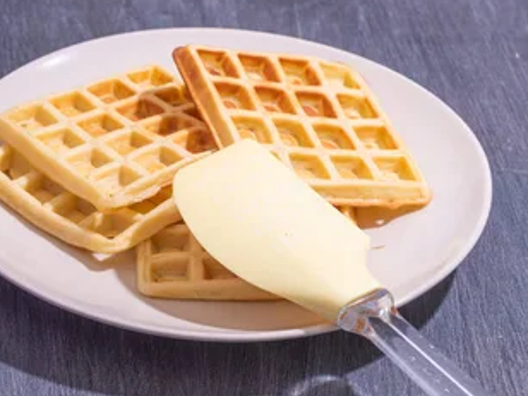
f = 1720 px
Give the depth of the golden brown waffle seen at [306, 122] relative to the camera. Round it.
Answer: 84 centimeters
What's the distance from my viewpoint to the spatula blade seen at [275, 228]? Round it.
Answer: 74 centimeters
what depth is the stack of waffles seen at [170, 129] at
Round it.
Answer: 85 centimeters
Please verify whether the lens is less than 41 centimeters from the white ceramic plate seen at [114, 287].
Answer: no
What's the spatial distance between the white ceramic plate seen at [114, 287] and the golden brown waffle seen at [306, 122]? Round it.
Answer: 15 centimeters
Distance of pixel [216, 299] from the lens? Round it.
Answer: 74 centimeters
